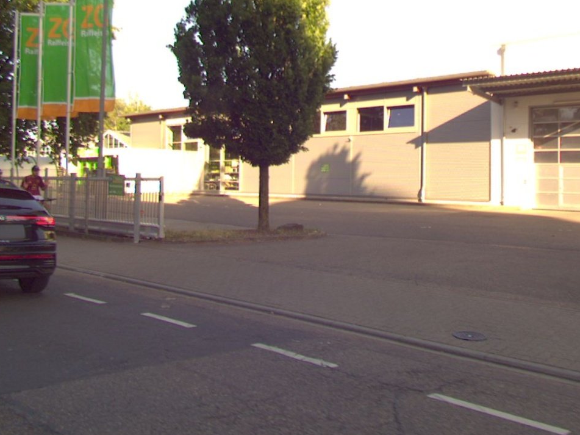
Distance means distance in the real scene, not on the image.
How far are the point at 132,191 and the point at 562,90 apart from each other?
21.0m

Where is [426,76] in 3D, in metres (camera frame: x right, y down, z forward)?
(7.30, -7.30, 31.63)

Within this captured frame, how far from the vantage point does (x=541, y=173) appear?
93.1 ft

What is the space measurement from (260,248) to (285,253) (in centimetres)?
114

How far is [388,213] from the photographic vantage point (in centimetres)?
2532

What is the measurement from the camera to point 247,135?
17327mm

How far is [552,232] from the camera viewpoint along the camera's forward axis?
16.9 m

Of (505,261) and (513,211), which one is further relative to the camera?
(513,211)

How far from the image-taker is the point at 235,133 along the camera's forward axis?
718 inches

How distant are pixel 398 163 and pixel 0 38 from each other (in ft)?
67.2

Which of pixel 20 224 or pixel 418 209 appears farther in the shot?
pixel 418 209

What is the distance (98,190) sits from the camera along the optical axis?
16.4 m

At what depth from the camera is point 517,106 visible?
28796mm

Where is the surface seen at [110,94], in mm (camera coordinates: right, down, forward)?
(-5217, -3510, 18006)

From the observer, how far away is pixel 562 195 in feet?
90.9

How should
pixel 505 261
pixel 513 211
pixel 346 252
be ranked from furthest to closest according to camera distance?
pixel 513 211, pixel 346 252, pixel 505 261

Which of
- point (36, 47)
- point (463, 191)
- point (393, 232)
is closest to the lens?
point (393, 232)

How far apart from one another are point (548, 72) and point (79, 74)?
18250mm

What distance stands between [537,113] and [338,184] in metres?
13.1

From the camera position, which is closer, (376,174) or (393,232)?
(393,232)

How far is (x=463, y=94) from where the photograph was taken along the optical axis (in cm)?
3088

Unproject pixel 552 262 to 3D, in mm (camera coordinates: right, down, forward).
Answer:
(4750, 782, 10814)

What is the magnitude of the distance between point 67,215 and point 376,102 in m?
29.7
